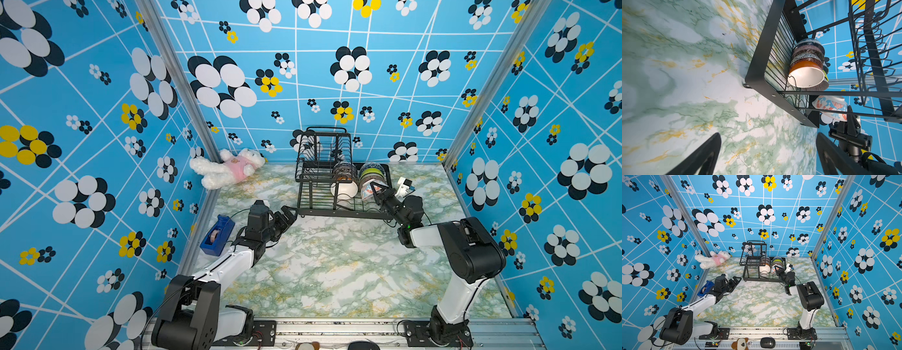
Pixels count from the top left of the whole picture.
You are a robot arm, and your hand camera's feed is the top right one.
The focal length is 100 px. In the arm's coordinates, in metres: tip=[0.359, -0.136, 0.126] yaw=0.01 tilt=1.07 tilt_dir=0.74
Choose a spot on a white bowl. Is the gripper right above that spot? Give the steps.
White bowl: at (806, 77)
Spot straight below the gripper: (711, 122)
Gap right in the image ≈ 0.303 m
Gap up in the image ≈ 0.112 m
Image right, in the arm's axes = (cos(yaw), sin(yaw)) = (cos(0.01), sin(0.01)) = (1.000, 0.010)
Image up, in the arm's axes = (-sin(yaw), cos(yaw)) = (-0.010, 1.000)
Move = gap right × image right + gap up × image up = 0.303 × (1.000, 0.010) + 0.112 × (-0.010, 1.000) = (0.302, 0.115) m
Goal = tip + move = (0.359, -0.136) + (0.302, 0.115) = (0.661, -0.021) m
Length of the move = √(0.302² + 0.115²) = 0.323 m
Lined up (within 0.02 m)? 0.323 ≥ 0.02, so no
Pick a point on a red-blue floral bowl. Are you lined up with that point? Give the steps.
Red-blue floral bowl: at (829, 105)
Spot straight below the gripper: (711, 122)
Gap right in the image ≈ 0.296 m
Gap up in the image ≈ 0.015 m
Image right, in the arm's axes = (cos(yaw), sin(yaw)) = (cos(0.01), sin(0.01)) = (1.000, 0.010)
Image up, in the arm's axes = (-sin(yaw), cos(yaw)) = (-0.010, 1.000)
Move = gap right × image right + gap up × image up = 0.296 × (1.000, 0.010) + 0.015 × (-0.010, 1.000) = (0.296, 0.018) m
Goal = tip + move = (0.359, -0.136) + (0.296, 0.018) = (0.655, -0.118) m
Length of the move = √(0.296² + 0.018²) = 0.297 m
Lined up (within 0.02 m)? 0.297 ≥ 0.02, so no
